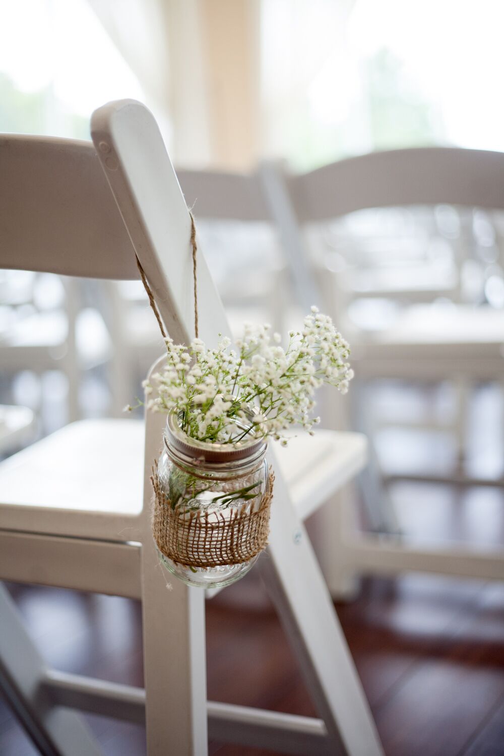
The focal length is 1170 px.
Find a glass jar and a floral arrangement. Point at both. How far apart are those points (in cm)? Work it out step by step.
Glass jar: pixel (210, 506), depth ≈ 88.6 cm
Floral arrangement: pixel (250, 382), depth ≈ 88.2 cm
Gap across the image ≈ 9.9 cm
Depth gap = 88.6 - 88.2 = 0.4 cm
Distance = sqrt(gap across the image^2 + depth gap^2) = sqrt(9.9^2 + 0.4^2) = 9.9 cm
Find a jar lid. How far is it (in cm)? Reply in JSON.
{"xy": [208, 447], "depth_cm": 86.3}
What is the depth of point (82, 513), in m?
1.016
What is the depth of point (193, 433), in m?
0.882
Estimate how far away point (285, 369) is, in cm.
86.2
